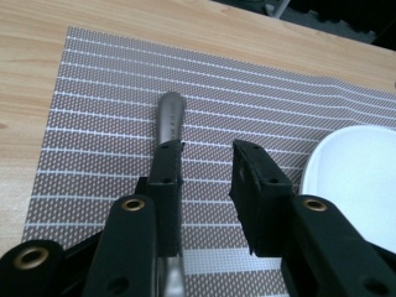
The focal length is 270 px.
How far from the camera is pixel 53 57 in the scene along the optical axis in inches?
6.42

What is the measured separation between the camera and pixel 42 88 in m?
0.148

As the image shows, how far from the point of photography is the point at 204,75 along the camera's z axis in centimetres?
20.4

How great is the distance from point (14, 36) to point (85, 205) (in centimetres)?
12.2

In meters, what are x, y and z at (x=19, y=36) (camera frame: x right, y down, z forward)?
(-0.113, -0.071, 0.162)

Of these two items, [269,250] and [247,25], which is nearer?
[269,250]

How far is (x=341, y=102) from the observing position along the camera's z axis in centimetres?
24.8

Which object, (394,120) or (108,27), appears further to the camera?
(394,120)

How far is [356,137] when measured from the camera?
0.655ft

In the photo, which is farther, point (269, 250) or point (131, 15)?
point (131, 15)

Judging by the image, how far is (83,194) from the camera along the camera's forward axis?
12.5 centimetres

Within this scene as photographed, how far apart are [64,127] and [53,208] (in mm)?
46

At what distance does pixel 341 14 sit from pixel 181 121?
89.80 inches

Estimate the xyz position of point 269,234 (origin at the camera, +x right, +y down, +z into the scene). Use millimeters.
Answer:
(20, 25, 78)

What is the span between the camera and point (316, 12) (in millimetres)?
1952

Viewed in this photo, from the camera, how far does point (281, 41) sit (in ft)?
0.899

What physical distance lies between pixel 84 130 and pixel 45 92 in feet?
0.111
